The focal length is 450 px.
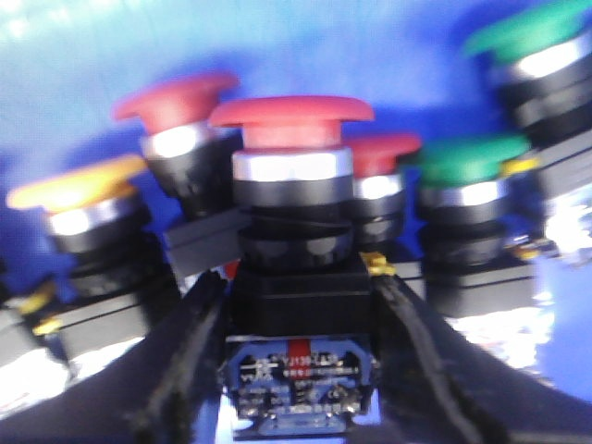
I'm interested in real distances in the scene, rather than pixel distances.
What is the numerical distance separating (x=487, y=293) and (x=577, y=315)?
6.3cm

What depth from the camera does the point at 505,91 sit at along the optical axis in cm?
14.4

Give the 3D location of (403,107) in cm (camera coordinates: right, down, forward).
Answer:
(3.9, -3.4, 16.4)

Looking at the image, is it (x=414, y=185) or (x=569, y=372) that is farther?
(x=569, y=372)

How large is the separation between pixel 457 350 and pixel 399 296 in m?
0.024

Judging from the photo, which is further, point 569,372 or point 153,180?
point 569,372

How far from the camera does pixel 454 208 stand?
0.463ft

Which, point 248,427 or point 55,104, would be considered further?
point 55,104

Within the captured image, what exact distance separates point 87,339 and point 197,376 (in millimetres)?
69

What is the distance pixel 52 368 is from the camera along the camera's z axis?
137 mm

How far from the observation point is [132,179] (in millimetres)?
156

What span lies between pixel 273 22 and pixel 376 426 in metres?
0.128

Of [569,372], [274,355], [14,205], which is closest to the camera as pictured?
[274,355]

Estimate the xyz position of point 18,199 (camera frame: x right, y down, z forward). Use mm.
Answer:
(-80, -1, 131)

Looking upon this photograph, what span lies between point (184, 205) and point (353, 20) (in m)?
0.087

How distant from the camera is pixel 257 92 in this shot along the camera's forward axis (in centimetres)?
16.0

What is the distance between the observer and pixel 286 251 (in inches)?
4.18

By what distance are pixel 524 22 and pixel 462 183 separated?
0.049 meters

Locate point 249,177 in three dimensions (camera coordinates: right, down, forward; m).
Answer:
(-0.011, -0.006, 0.109)

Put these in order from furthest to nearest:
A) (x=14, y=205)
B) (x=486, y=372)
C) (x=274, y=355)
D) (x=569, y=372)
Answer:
(x=569, y=372)
(x=14, y=205)
(x=274, y=355)
(x=486, y=372)

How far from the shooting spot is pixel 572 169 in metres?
0.141

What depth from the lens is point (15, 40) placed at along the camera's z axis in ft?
0.493

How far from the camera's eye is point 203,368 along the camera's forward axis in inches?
3.51
